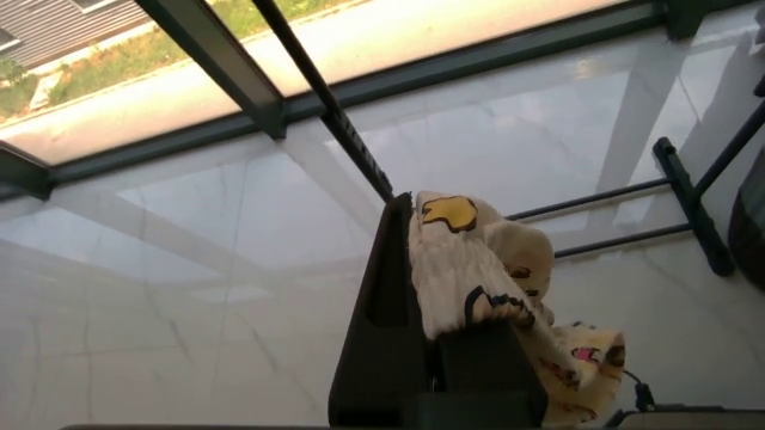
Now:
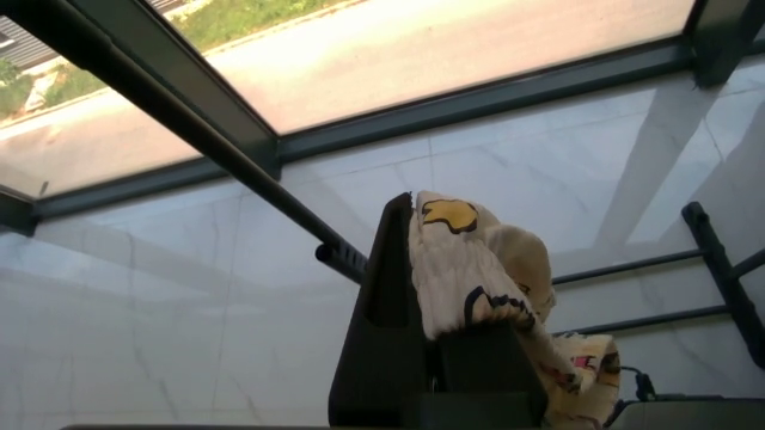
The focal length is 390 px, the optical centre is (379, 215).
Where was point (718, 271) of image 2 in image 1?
[683, 195]
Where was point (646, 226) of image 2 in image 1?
[618, 158]
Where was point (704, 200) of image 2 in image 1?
[672, 136]
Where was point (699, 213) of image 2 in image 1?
[667, 146]
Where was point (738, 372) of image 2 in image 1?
[701, 281]
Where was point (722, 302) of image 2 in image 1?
[686, 221]
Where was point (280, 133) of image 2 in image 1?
[285, 95]
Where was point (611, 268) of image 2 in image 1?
[587, 195]
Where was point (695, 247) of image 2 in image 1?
[662, 176]
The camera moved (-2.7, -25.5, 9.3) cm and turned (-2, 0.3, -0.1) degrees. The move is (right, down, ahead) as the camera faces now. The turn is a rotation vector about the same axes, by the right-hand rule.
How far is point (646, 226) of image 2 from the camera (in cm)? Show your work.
Same point in image 1: (618, 158)
Lens distortion: small
Corrected for the turn = (618, 158) rotated by (2, -0.3, 0.1) degrees = (617, 145)
Shift in y = 145 - 226 = -81 px
Pixels from centre = 145 - 215 = -70 px
Depth = (focal length * move down - pixels from centre * move ahead) / shift = (390 * (-25.5) - (-70) * 9.3) / (-81) = (-9945 - (-651)) / (-81) = -9294 / (-81) = 114.7 cm
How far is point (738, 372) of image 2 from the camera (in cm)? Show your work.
Same point in image 1: (701, 281)
Lens distortion: small
Corrected for the turn = (701, 281) rotated by (2, -0.3, 0.1) degrees = (696, 267)
Shift in y = 267 - 372 = -105 px
Pixels from centre = 267 - 215 = 52 px
Depth = (focal length * move down - pixels from centre * move ahead) / shift = (390 * (-25.5) - 52 * 9.3) / (-105) = (-9945 - 483.6) / (-105) = -10428.6 / (-105) = 99.3 cm
